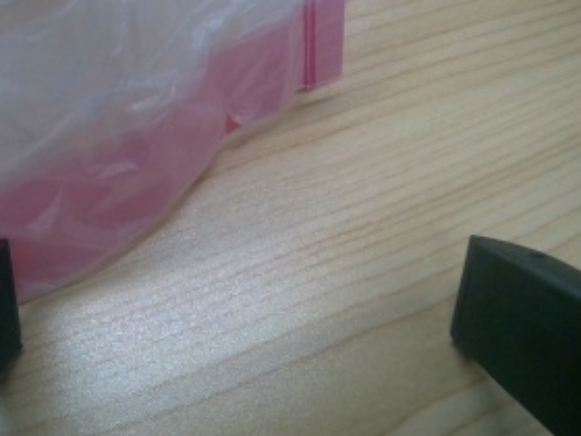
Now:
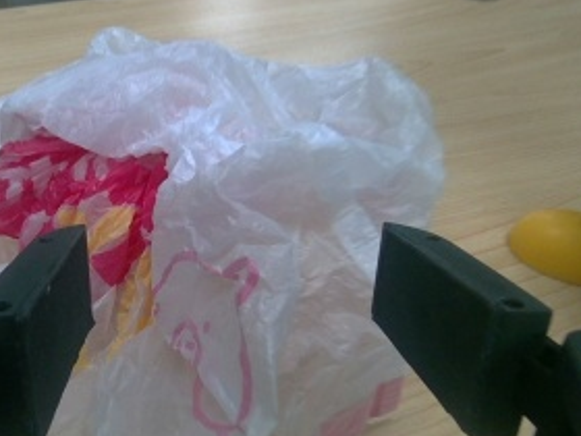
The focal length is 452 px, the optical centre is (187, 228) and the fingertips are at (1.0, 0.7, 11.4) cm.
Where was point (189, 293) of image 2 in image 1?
out of view
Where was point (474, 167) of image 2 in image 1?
out of view
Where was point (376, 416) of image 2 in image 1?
[312, 86]
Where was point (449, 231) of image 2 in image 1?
out of view
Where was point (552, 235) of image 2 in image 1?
out of view
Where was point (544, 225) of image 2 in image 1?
out of view
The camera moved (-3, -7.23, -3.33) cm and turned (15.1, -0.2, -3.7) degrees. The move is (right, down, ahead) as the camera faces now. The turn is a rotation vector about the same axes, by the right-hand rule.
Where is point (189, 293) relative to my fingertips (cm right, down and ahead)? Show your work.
Same point in image 1: out of view, so can't triangulate
Depth by eye ≈ 11.7 cm
Right of the camera = (x - centre x) × depth / focal length = (189 - 187) × 11.7 / 452 = 0.1 cm
Down from the camera = (y - centre y) × depth / focal length = (293 - 228) × 11.7 / 452 = 1.7 cm
Offset = (right, down, depth) - fingertips = (0.1, 1.7, 11.7) - (1.0, 0.7, 11.4) = (-0.9, 1.0, 0.3) cm
Is that point where the fingertips would close? yes
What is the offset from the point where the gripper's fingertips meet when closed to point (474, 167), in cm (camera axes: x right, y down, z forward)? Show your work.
Same point in image 1: out of view, so can't triangulate
Depth by eye ≈ 26.1 cm
Right of the camera = (x - centre x) × depth / focal length = (474 - 187) × 26.1 / 452 = 16.6 cm
Down from the camera = (y - centre y) × depth / focal length = (167 - 228) × 26.1 / 452 = -3.5 cm
Offset = (right, down, depth) - fingertips = (16.6, -3.5, 26.1) - (1.0, 0.7, 11.4) = (15.6, -4.2, 14.7) cm
Is that point where the fingertips would close? no
